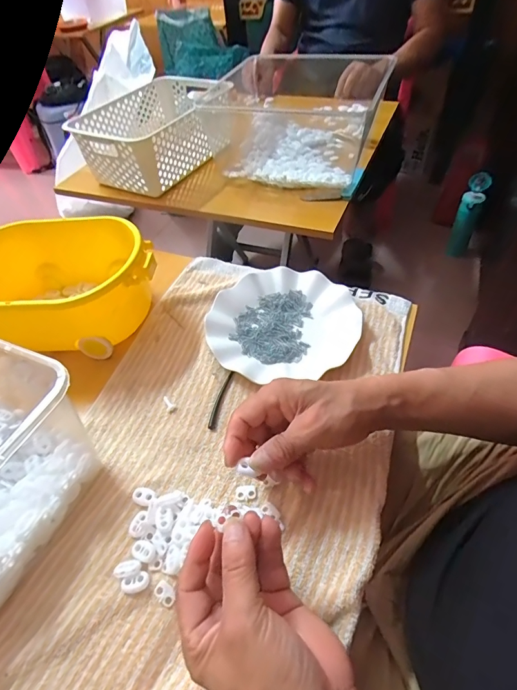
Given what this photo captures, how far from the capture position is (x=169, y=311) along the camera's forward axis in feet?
1.744

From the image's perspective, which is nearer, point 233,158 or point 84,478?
point 84,478

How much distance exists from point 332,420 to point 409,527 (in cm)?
17.9

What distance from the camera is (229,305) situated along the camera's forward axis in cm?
50.8

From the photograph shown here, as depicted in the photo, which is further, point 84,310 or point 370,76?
point 370,76

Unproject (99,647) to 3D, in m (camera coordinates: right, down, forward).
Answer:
(-0.121, 0.230, 0.296)

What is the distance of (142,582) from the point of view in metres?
0.315

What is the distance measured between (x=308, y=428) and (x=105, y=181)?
70.6 cm

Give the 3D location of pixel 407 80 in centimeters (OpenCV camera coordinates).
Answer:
(47.5, -84.0, 123.5)

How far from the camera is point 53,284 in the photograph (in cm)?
57.4

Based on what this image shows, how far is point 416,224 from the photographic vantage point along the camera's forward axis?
1.462 metres

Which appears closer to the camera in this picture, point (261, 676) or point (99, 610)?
point (261, 676)

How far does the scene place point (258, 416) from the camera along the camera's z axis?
12.69 inches

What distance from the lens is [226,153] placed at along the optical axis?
0.841 m

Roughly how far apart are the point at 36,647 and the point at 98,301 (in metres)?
0.311

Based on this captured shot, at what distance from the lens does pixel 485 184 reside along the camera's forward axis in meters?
1.222

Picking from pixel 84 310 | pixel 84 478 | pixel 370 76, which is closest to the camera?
pixel 84 478

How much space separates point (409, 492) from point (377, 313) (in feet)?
0.699

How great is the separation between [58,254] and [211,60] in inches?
44.17

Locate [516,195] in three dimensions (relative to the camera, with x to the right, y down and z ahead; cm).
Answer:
(75.2, -43.7, 113.0)

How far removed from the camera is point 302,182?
0.698m

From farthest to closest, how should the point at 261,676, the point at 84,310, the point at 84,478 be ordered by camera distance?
the point at 84,310 > the point at 84,478 > the point at 261,676

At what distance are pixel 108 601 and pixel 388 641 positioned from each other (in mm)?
243
